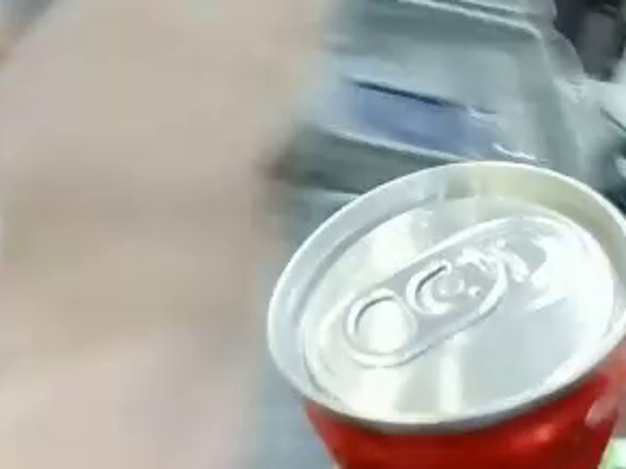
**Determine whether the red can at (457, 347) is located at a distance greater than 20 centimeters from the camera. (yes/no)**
No.

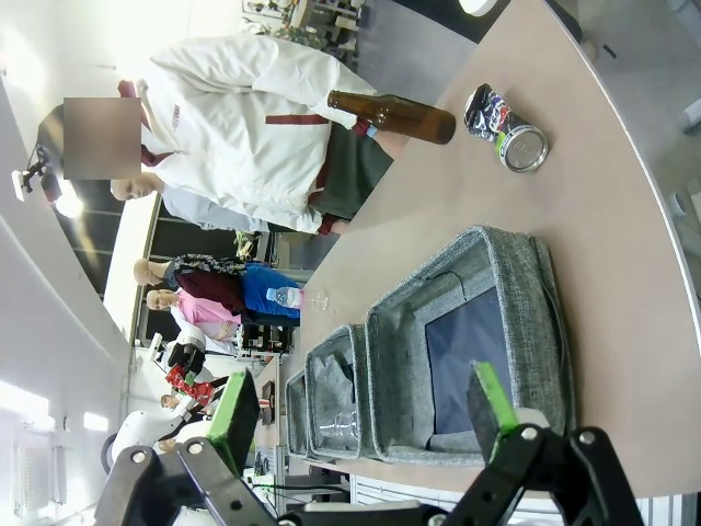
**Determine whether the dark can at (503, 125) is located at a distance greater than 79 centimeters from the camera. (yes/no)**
No.

